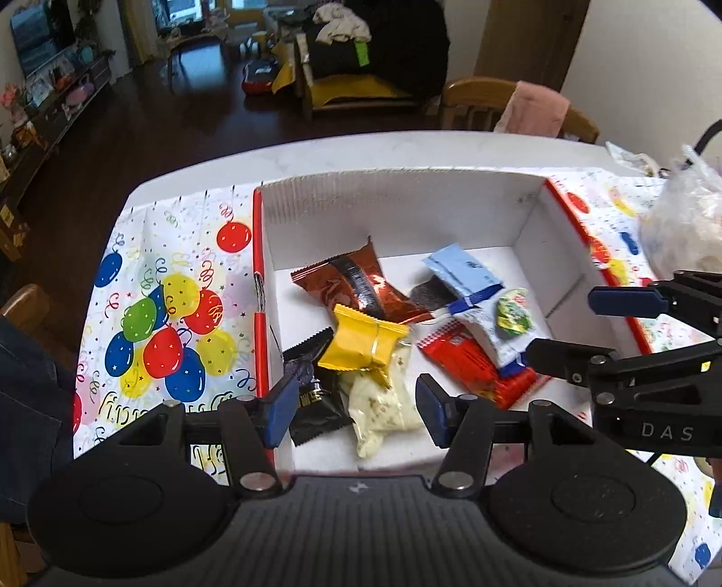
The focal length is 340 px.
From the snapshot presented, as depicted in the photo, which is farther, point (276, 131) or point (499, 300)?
point (276, 131)

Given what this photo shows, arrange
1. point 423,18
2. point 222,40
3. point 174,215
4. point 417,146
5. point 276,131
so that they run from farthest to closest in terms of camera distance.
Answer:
point 222,40 → point 276,131 → point 423,18 → point 417,146 → point 174,215

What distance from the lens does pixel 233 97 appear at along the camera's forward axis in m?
2.07

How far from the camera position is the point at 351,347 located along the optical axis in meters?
0.23

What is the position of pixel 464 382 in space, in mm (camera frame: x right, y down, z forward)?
(91, 70, 273)

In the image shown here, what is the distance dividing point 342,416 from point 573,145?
0.70m

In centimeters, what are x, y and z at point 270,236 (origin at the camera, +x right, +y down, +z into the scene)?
(-7.8, -5.8, 29.4)

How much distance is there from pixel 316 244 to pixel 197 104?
253.3 cm

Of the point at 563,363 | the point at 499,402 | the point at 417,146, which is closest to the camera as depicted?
the point at 563,363

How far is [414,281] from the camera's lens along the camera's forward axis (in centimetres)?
33.7

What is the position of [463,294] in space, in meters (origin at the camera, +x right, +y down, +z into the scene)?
(0.095, -0.006, 0.295)

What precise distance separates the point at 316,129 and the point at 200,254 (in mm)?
1709

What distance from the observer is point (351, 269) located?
276mm

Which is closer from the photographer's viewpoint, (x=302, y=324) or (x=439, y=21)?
(x=302, y=324)

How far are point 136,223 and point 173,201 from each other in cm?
5.8

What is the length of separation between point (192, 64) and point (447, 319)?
12.701ft

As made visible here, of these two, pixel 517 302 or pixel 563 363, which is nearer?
pixel 563 363

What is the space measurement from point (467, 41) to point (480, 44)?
101 mm

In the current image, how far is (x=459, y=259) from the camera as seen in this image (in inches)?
12.59

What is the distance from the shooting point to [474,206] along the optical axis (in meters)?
0.31

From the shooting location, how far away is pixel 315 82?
5.115 ft

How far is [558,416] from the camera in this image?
0.08 m

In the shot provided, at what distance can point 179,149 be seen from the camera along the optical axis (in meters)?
1.69
